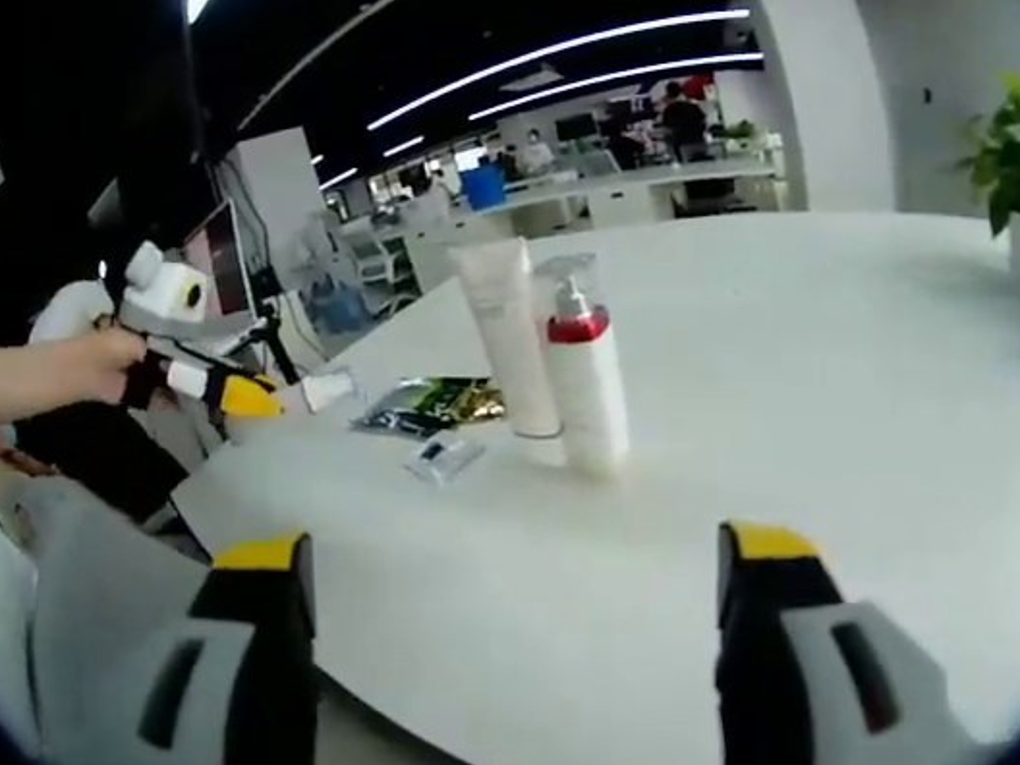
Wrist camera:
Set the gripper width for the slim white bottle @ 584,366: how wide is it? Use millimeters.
Best guess: 49 mm.
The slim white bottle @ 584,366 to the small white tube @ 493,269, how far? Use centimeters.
I get 8.8 cm.
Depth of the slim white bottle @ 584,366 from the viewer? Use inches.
I'd estimate 10.2 in.
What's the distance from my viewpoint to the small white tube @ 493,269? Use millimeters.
Depth: 268 mm.
